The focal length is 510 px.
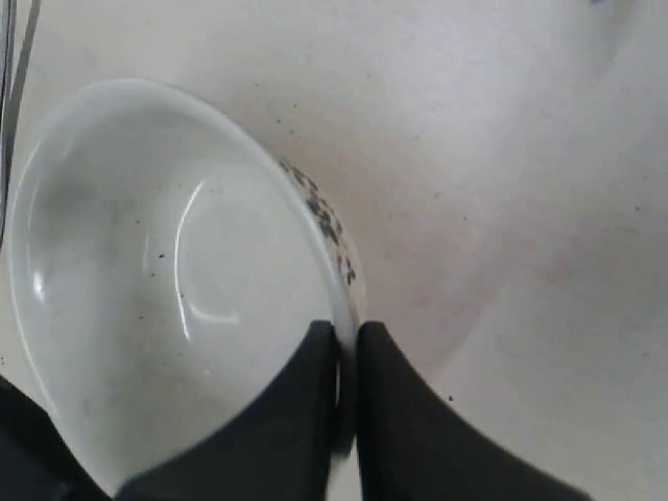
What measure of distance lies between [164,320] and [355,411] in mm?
100

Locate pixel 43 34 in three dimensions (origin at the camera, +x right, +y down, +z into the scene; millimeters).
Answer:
(-111, -74, 198)

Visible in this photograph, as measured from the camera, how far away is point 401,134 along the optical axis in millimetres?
160

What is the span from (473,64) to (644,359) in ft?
0.325

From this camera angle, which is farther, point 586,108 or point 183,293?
point 183,293

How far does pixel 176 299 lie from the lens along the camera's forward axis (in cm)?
19.2

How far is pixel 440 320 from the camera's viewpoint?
17.0 centimetres

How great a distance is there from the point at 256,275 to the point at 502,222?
0.084 metres

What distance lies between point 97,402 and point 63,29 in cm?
13.6

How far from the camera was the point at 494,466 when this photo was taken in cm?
6.4

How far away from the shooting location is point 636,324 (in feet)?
0.492

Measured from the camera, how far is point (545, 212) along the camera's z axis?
0.495ft

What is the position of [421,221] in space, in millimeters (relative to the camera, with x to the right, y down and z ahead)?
(28, -2, 165)

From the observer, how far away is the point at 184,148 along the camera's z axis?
0.554 ft

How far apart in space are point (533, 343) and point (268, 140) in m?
0.108

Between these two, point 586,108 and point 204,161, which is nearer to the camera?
point 586,108

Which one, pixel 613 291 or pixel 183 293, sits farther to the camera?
pixel 183 293

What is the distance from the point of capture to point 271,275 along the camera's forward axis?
17.9 centimetres

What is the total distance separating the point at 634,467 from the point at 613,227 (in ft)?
0.253

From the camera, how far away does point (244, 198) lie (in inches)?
6.96

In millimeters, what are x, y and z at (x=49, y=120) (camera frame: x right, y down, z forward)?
(-113, -43, 207)
